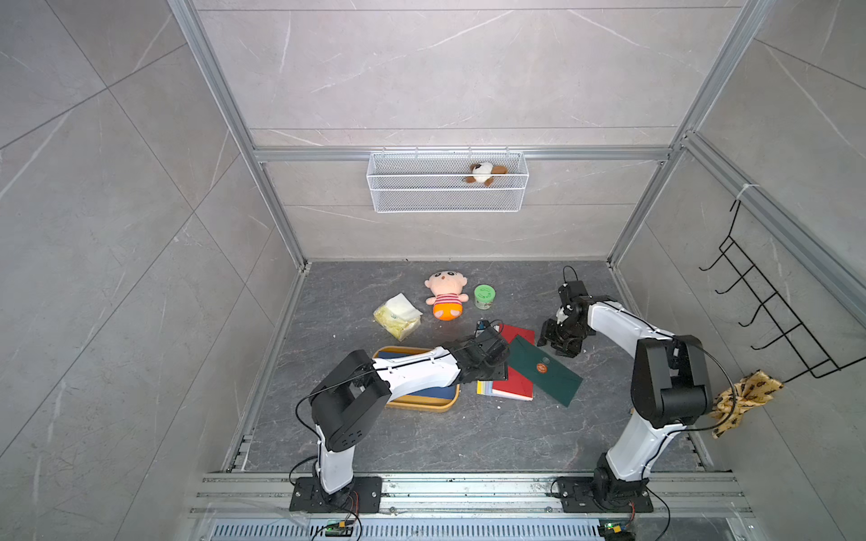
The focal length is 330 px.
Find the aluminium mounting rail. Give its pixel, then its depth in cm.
(717, 493), 76.1 cm
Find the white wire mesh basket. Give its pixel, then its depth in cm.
(470, 181), 89.9 cm
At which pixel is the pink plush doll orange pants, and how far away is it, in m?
(447, 285), 1.050 m
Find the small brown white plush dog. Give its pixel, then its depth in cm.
(477, 168), 89.1 cm
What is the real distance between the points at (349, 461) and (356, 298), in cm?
60.5
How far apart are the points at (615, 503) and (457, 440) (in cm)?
35.9
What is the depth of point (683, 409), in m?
0.492
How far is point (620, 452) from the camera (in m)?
0.623
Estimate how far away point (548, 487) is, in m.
0.760
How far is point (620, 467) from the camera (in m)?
0.626
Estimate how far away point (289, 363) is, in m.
0.972
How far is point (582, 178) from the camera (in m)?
1.008
